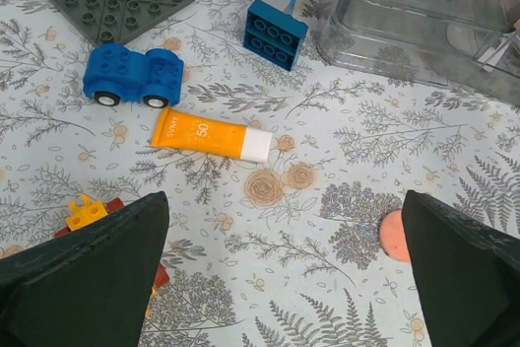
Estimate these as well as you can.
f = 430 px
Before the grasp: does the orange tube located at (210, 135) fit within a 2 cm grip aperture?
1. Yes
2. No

2

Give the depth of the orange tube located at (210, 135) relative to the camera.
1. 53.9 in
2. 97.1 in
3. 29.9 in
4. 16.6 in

4

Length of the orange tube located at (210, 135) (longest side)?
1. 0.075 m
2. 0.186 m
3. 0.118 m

3

